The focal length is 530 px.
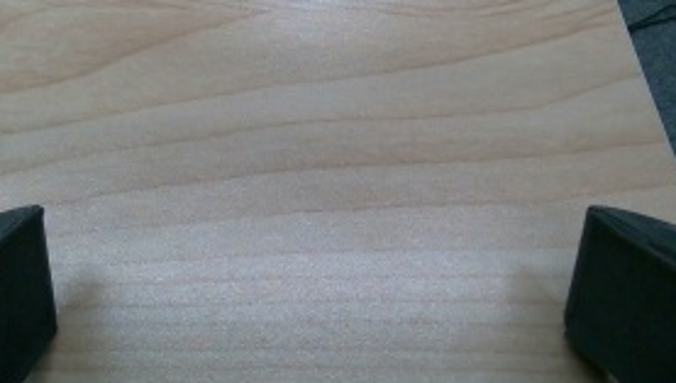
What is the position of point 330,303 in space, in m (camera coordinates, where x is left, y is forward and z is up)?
(0.002, 0.098, -0.020)

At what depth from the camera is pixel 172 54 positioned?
119mm

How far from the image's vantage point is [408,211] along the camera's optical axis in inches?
4.23

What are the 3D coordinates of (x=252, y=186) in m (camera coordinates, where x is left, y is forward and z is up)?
(0.018, 0.106, 0.001)

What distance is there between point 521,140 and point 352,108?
1.41 inches

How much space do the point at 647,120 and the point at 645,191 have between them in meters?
0.018

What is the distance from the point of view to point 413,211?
0.108 meters

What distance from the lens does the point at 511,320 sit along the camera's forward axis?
0.100 metres

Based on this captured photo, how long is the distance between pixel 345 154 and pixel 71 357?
0.065 metres

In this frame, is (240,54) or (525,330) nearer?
(525,330)

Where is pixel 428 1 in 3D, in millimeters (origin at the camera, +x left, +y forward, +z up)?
(-21, 133, 46)

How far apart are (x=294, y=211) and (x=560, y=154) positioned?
0.057m

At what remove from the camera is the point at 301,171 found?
0.109 m

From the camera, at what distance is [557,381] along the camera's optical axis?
96 mm

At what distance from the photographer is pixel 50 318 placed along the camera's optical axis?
0.259ft

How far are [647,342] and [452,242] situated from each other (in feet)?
0.119

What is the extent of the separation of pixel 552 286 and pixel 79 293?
88 millimetres

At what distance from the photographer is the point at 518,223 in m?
0.109

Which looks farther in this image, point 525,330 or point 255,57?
point 255,57

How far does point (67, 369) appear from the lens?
87 mm

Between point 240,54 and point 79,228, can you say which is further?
point 240,54
